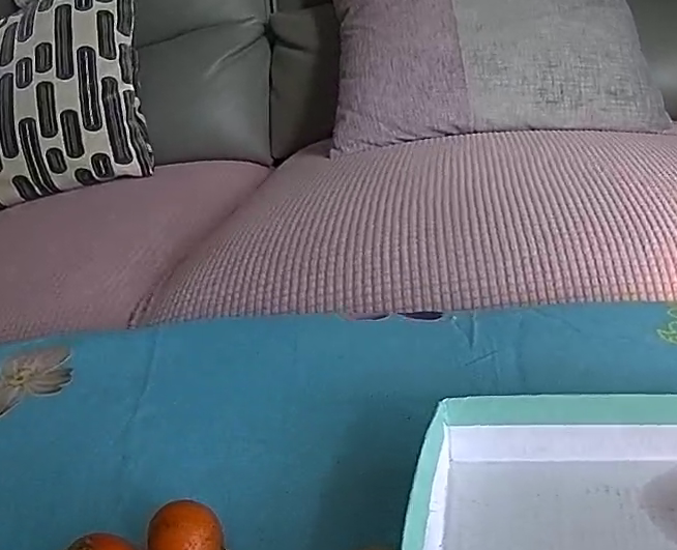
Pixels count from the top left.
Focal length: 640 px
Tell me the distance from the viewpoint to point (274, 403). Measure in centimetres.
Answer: 31.3 centimetres
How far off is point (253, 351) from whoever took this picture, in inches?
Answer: 14.1 inches
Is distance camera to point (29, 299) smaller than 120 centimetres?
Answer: yes
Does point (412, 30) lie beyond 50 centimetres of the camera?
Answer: yes
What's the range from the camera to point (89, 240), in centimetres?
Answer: 65.1 centimetres
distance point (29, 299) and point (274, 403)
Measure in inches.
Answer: 13.7 inches
